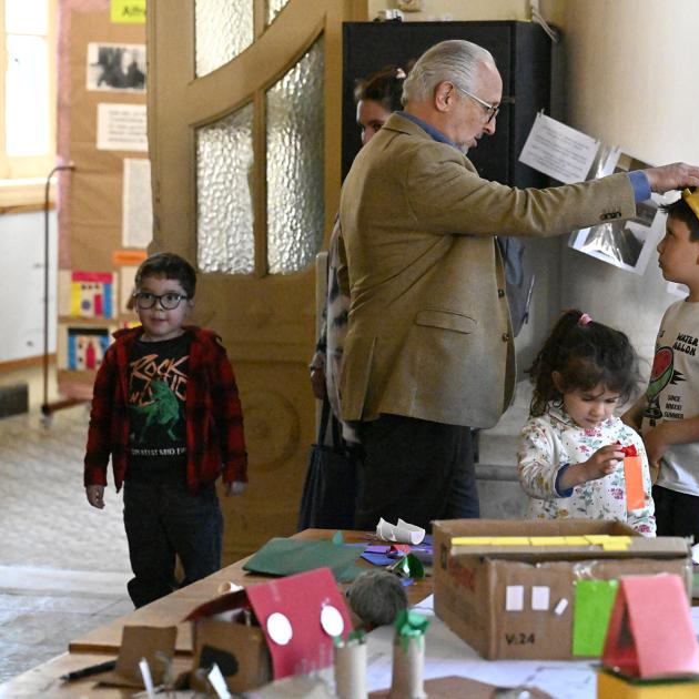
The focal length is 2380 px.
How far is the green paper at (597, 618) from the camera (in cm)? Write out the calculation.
Opposite edges: (596, 579), (591, 658)
True size ≈ 10.4 cm
Apparent size = √((596 − 591)² + (658 − 579)²) = 79 px
Distance from the camera = focal length × true size / apparent size = 2380 × 10.4 / 79 = 313.3 cm
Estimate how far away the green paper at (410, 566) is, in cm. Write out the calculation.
Opposite edges: (391, 568), (425, 568)
True size ≈ 5.7 cm
Apparent size = 425 − 391 = 34 px
Distance from the camera = focal length × true size / apparent size = 2380 × 5.7 / 34 = 399.0 cm
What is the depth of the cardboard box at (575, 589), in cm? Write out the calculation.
Opposite edges: (432, 585), (692, 585)
True size ≈ 35.5 cm
Apparent size = 692 − 432 = 260 px
Distance from the camera = focal length × true size / apparent size = 2380 × 35.5 / 260 = 325.0 cm
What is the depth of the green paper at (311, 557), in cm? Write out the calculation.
Opposite edges: (249, 558), (362, 567)
True size ≈ 19.6 cm
Apparent size = √((362 − 249)² + (567 − 558)²) = 113 px
Distance from the camera = focal length × true size / apparent size = 2380 × 19.6 / 113 = 412.8 cm
